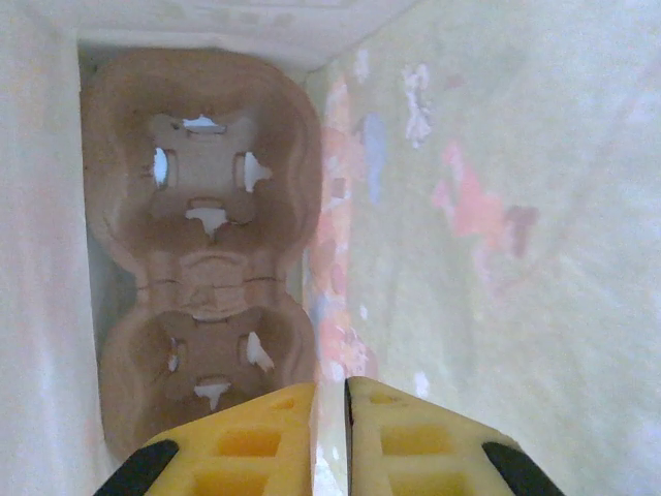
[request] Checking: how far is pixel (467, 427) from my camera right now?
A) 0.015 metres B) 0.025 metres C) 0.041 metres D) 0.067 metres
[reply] D
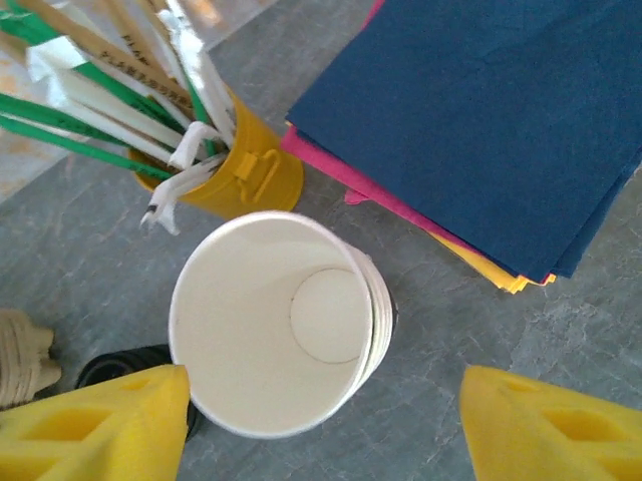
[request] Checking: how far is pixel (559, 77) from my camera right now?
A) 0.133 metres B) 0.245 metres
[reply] B
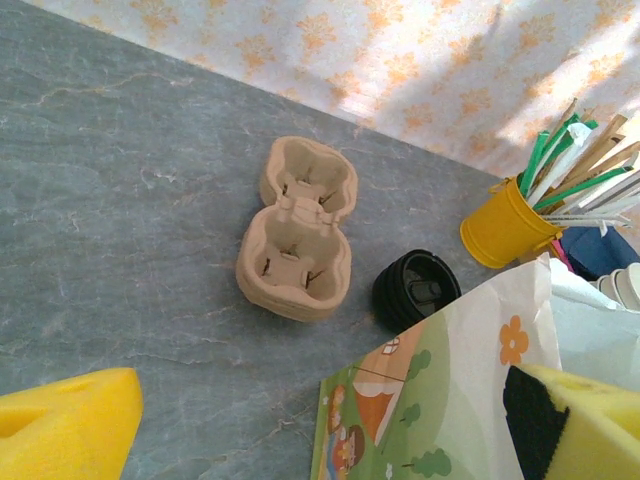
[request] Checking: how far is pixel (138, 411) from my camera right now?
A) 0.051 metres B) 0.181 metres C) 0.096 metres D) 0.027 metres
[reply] C
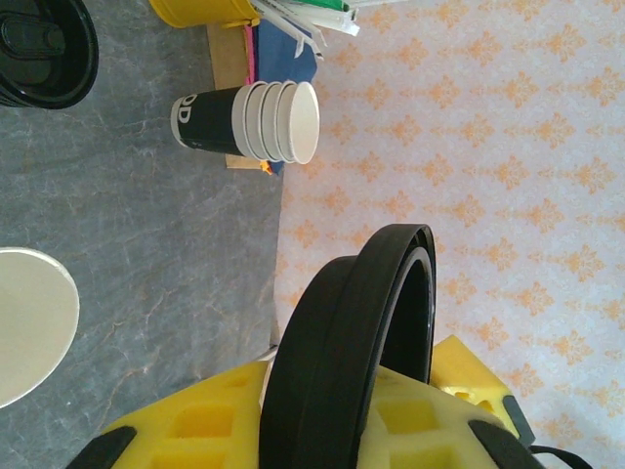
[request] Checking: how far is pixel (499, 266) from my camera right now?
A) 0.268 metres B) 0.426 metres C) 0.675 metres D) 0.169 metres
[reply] C
